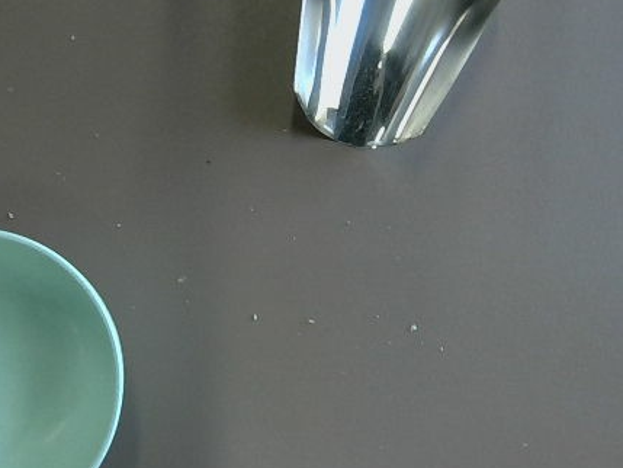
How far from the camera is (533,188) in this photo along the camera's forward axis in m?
0.352

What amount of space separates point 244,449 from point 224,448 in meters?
0.010

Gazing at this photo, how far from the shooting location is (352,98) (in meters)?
0.334

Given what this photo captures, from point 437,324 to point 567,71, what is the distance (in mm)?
145

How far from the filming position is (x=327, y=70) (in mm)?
328

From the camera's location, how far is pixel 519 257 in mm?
350

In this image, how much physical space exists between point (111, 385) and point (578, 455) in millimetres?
232

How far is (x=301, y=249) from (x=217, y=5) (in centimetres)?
13.5

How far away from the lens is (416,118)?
330 mm

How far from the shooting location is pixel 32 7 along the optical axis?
1.123 ft

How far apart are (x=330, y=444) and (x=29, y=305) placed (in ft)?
0.549

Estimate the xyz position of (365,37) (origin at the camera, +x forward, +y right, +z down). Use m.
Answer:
(0.329, 0.026, -0.096)

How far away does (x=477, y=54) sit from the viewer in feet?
1.155

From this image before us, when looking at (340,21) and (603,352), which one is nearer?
(340,21)

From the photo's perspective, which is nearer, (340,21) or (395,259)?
(340,21)

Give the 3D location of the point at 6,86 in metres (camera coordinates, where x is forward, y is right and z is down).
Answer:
(0.340, -0.160, -0.078)

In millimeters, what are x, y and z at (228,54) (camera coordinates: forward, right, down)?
(347, -43, -93)

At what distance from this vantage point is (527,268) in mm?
350

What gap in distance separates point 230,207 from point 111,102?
3.28 inches

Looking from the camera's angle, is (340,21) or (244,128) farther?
(244,128)

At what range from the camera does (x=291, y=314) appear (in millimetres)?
344
